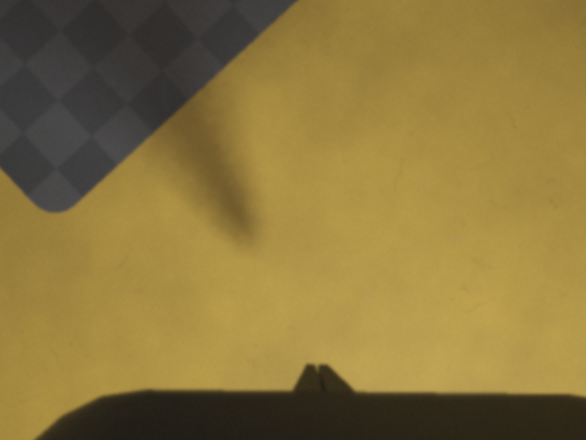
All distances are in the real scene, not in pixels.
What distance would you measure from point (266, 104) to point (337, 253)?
0.223 feet

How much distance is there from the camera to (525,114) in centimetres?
18.7

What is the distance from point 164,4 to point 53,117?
6.4cm

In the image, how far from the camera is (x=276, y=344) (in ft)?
0.61

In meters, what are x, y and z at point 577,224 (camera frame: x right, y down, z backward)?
(0.119, 0.002, -0.188)

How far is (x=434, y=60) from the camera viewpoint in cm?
18.5

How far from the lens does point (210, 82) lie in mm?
182

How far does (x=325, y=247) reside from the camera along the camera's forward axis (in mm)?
185

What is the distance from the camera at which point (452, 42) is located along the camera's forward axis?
18.5 centimetres

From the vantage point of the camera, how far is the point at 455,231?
7.35 inches

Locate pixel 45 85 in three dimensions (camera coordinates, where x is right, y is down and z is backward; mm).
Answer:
(-101, -55, -179)

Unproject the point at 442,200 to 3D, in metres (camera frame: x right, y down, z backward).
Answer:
(0.062, -0.008, -0.186)

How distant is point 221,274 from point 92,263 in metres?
0.05

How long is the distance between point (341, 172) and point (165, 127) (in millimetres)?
75

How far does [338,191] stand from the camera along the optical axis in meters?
0.18

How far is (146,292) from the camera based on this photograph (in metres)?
0.18
